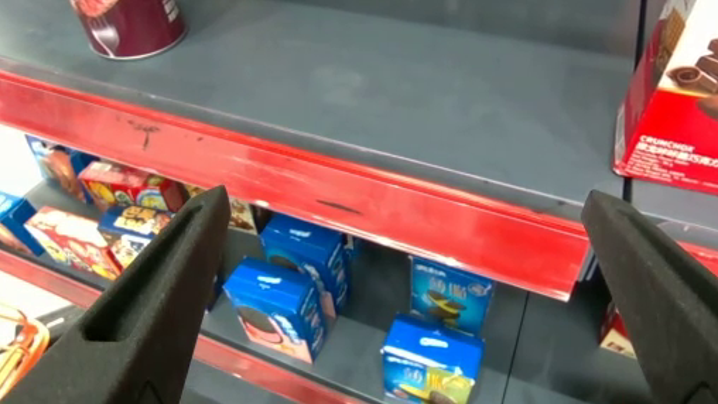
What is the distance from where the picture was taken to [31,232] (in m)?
0.685

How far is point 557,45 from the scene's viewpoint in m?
0.308

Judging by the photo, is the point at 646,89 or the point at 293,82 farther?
the point at 293,82

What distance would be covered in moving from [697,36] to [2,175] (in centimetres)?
100.6

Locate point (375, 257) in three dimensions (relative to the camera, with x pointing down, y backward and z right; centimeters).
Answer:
(8.4, -68.9, 2.5)

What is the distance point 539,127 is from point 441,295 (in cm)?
33.0

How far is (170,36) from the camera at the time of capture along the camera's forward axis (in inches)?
13.25

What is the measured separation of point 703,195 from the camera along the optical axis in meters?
0.206

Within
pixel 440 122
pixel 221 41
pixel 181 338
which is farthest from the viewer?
pixel 221 41

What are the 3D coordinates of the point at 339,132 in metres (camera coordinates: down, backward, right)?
(-0.039, -0.263, -0.010)

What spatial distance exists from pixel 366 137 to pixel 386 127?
0.014 m

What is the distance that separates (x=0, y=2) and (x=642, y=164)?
0.500 m

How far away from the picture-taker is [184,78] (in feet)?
1.024

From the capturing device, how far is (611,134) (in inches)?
9.59

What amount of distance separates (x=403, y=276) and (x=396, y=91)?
41.9 centimetres

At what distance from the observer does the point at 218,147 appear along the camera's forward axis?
0.278m

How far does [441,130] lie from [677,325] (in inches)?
7.36

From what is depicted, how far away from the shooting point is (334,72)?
0.998 feet

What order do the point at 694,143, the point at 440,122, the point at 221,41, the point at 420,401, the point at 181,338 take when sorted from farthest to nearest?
the point at 420,401 > the point at 221,41 > the point at 440,122 > the point at 694,143 > the point at 181,338

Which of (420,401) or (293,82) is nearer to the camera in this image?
(293,82)

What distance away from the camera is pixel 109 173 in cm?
72.0

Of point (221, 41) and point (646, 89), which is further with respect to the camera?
point (221, 41)

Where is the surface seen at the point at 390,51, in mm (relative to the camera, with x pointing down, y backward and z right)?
(-103, -318, 22)
